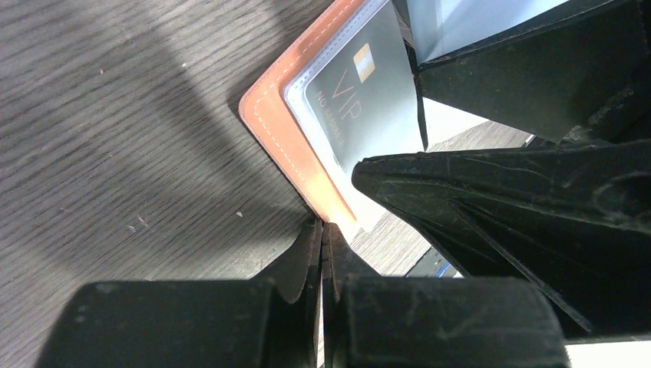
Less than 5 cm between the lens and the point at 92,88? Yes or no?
No.
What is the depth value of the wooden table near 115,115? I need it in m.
0.077 m.
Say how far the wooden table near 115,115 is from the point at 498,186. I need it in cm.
9.0 cm.
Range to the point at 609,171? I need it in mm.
62 mm.
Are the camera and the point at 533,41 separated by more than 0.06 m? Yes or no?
Yes.
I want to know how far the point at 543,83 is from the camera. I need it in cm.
11.4 cm.
